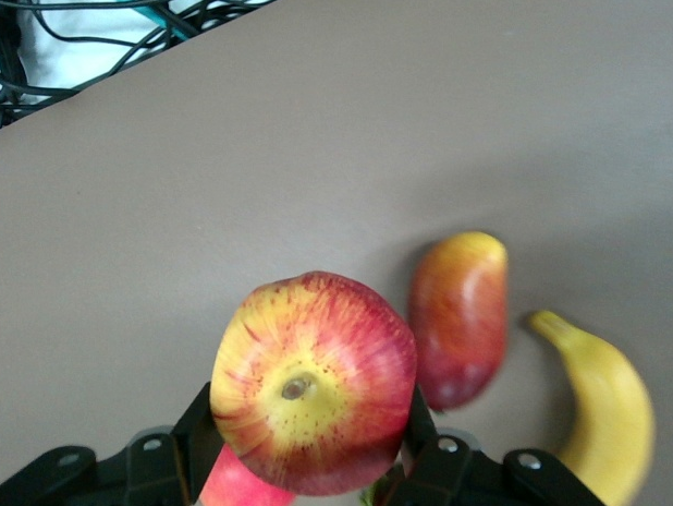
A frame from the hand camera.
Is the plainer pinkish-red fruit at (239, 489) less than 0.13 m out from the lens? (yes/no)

No.

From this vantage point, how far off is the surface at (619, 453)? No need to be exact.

0.26 m.

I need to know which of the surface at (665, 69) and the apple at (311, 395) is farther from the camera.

The surface at (665, 69).

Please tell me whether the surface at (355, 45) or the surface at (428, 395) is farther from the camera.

The surface at (355, 45).

